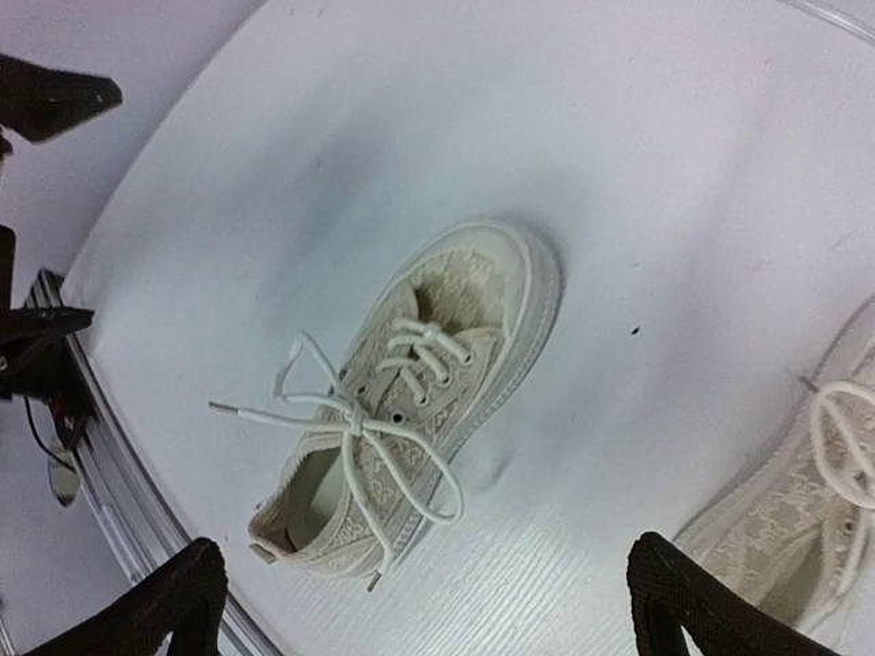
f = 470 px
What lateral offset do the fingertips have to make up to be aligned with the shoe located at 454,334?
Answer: right by 1.4 cm
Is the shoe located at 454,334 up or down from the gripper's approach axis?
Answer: down
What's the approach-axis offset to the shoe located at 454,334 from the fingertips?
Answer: 18.6 cm
